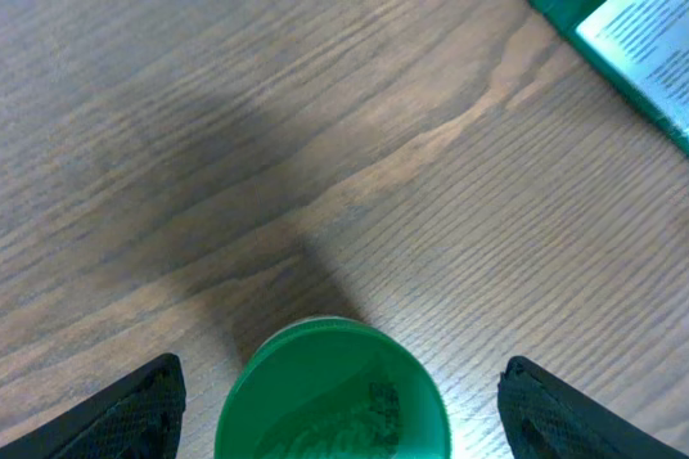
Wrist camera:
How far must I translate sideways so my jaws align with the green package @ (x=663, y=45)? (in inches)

right 6.9

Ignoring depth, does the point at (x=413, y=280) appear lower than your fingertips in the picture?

no

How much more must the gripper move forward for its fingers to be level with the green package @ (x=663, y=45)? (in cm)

17.5

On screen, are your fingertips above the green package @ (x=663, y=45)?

no

